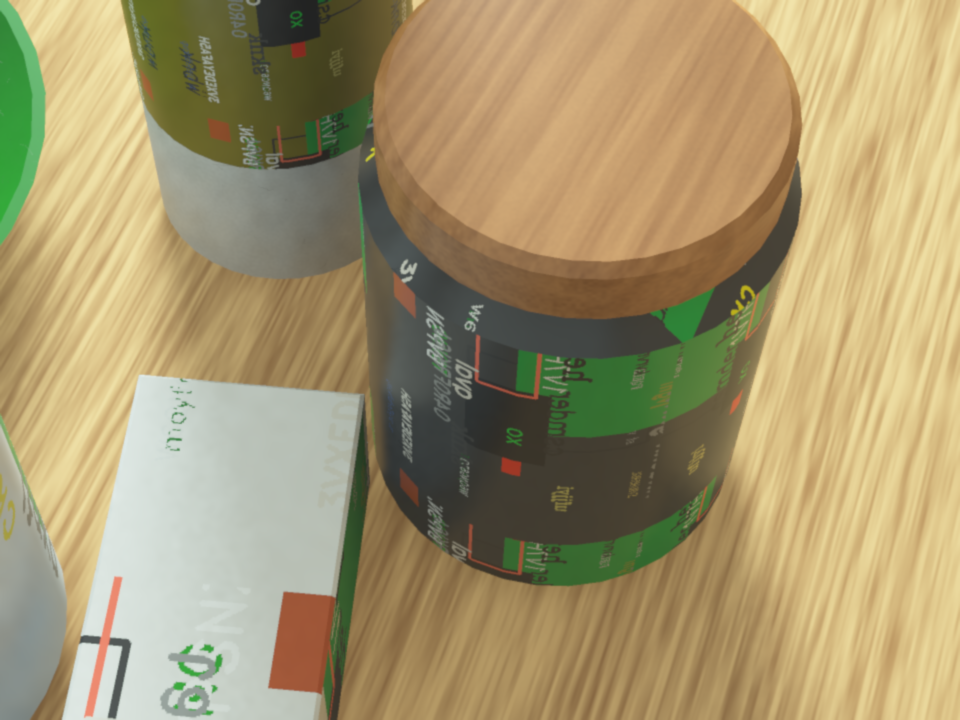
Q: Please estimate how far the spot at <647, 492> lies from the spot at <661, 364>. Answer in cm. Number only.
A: 4.6
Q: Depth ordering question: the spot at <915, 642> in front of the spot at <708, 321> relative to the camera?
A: No.
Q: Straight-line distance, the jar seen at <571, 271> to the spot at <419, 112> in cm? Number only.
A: 3.9
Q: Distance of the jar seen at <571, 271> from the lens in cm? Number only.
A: 27.8
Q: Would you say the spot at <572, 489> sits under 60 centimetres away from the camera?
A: Yes.
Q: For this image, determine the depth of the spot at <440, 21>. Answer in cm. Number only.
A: 30.4
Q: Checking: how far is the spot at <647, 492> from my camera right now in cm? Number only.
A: 33.7
